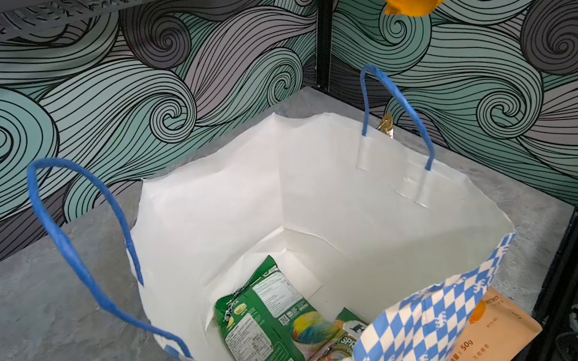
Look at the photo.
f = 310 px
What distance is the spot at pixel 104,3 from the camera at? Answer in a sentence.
The z-distance from the camera to the spot at pixel 104,3 is 406 millimetres.
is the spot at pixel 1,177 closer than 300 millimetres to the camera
no
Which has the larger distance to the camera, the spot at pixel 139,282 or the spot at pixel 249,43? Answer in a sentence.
Checking the spot at pixel 139,282 against the spot at pixel 249,43, the farther from the camera turns out to be the spot at pixel 249,43.
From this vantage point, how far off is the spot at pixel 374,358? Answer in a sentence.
Measured from the camera, the spot at pixel 374,358 is 170 millimetres away.
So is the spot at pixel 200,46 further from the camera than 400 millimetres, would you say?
yes
